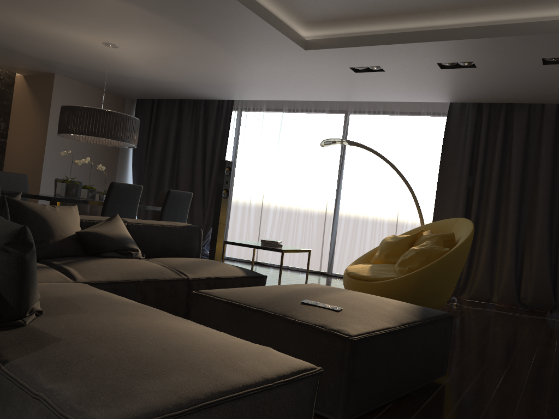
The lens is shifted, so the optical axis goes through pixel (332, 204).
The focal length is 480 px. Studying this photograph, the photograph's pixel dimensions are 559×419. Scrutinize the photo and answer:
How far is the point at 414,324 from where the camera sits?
2.37m

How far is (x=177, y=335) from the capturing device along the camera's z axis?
1.54 meters

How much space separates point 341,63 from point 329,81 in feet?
2.39

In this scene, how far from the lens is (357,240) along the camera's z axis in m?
7.00

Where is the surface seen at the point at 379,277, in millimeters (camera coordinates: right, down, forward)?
(408, 641, 4198)

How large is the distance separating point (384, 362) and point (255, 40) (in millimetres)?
3608

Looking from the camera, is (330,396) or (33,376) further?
(330,396)

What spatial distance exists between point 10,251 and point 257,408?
0.86 m

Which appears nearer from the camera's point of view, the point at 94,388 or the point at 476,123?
the point at 94,388

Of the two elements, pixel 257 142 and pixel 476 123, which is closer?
pixel 476 123

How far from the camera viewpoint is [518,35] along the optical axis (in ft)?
12.8

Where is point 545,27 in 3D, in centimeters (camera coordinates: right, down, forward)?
(170, -141, 383)

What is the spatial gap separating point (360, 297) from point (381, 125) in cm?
475

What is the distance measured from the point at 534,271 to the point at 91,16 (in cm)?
555

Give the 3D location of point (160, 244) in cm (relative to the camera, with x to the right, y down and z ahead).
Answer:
(-130, 30, 364)

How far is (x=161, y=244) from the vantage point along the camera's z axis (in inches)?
144

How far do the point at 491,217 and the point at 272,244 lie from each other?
322 centimetres

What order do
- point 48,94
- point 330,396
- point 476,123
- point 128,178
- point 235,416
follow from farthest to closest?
point 128,178 → point 48,94 → point 476,123 → point 330,396 → point 235,416

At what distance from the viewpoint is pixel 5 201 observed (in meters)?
1.72

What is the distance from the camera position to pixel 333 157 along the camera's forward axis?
7.23 m

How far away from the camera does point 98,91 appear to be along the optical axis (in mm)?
7689

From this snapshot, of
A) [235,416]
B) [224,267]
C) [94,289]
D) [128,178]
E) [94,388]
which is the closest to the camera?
[94,388]

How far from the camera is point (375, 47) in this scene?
4.54m
